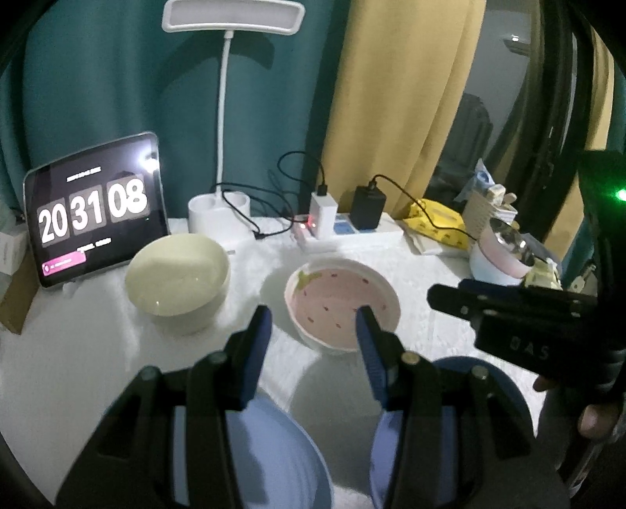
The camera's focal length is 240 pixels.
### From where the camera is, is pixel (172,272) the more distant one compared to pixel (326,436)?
Yes.

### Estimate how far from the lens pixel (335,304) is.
~288 millimeters.

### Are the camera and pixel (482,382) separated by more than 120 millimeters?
No.

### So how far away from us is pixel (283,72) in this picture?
~268 millimeters.

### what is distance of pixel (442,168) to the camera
~749 millimeters.

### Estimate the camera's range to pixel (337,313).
~281 millimeters.

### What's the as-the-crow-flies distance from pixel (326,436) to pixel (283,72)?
~436 millimeters.

